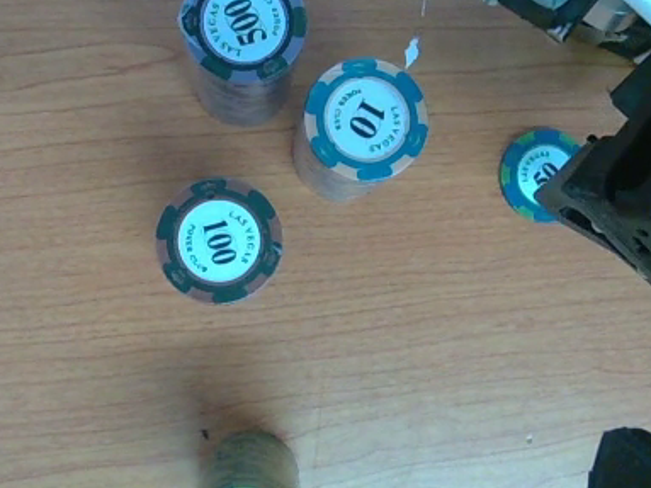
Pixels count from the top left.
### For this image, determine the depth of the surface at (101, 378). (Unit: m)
0.27 m

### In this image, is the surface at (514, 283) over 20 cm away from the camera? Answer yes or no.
yes

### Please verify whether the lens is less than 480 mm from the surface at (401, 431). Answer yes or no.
yes

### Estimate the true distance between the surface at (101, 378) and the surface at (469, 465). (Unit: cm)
16 cm

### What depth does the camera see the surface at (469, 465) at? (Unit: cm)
28 cm

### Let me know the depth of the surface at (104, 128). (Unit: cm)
27 cm

